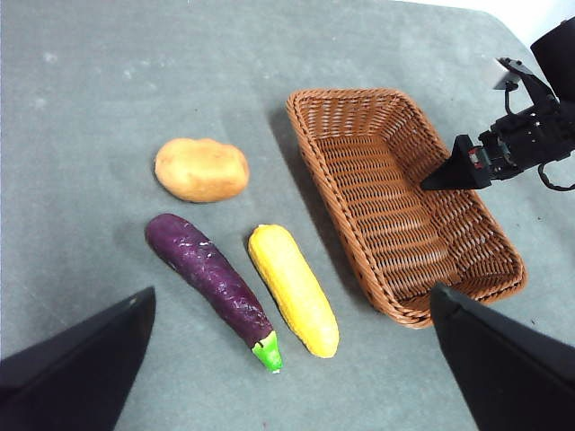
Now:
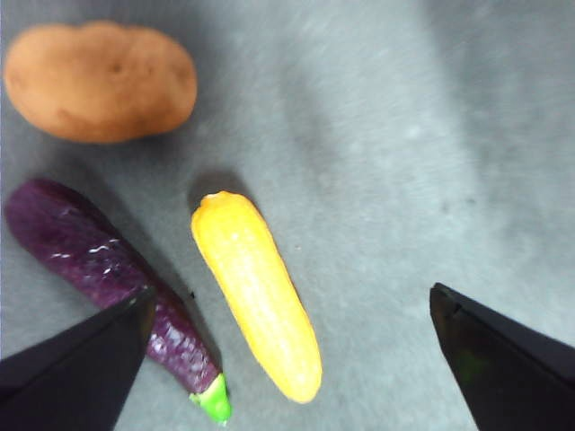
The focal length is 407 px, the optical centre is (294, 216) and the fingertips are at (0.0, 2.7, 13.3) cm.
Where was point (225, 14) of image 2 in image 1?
[256, 147]
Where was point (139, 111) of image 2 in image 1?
[226, 176]
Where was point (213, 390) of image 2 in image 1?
[270, 339]
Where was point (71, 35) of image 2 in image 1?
[194, 142]
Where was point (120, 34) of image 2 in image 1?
[217, 144]
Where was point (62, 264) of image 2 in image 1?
[185, 249]
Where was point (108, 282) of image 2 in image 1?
[210, 261]
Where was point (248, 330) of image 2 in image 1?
[287, 309]
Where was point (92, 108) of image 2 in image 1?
[204, 172]
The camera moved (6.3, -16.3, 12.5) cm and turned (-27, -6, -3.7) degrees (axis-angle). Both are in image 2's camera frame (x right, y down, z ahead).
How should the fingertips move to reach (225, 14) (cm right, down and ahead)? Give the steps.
Same point in image 1: (256, 147)
Lens distortion: small
With the camera's turn undone = (256, 147) rotated by (27, 6, 3.7) degrees = (309, -87)
Disparity in y = -87 - 14 = -101 px
Pixels from centre = -87 - 216 = -303 px
Depth = (focal length · move down - pixels from centre · move ahead) / disparity = (407 · (-16.3) - (-303) · 12.5) / (-101) = (-6634.1 - (-3787.5)) / (-101) = -2846.6 / (-101) = 28.2 cm
Right of the camera ≈ -4.8 cm
Down from the camera ≈ -13.8 cm
Offset = (right, down, depth) - fingertips = (-4.8, -13.8, 28.2) - (0.0, 2.7, 13.3) = (-4.8, -16.5, 14.9) cm
Would the fingertips close on that exact spot? no
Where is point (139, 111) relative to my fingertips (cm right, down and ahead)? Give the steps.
Same point in image 1: (226, 176)
Lens distortion: small
With the camera's turn undone = (226, 176) rotated by (27, 6, 3.7) degrees = (272, -46)
Disparity in y = -46 - 111 = -157 px
Pixels from centre = -46 - 216 = -262 px
Depth = (focal length · move down - pixels from centre · move ahead) / disparity = (407 · (-16.3) - (-262) · 12.5) / (-157) = (-6634.1 - (-3275)) / (-157) = -3359.1 / (-157) = 21.4 cm
Right of the camera = (x - centre x) · depth / focal length = (139 - 294) · 21.4 / 407 = -8.1 cm
Down from the camera = (y - centre y) · depth / focal length = (111 - 216) · 21.4 / 407 = -5.5 cm
Offset = (right, down, depth) - fingertips = (-8.1, -5.5, 21.4) - (0.0, 2.7, 13.3) = (-8.1, -8.2, 8.1) cm
Would the fingertips close on that exact spot? no
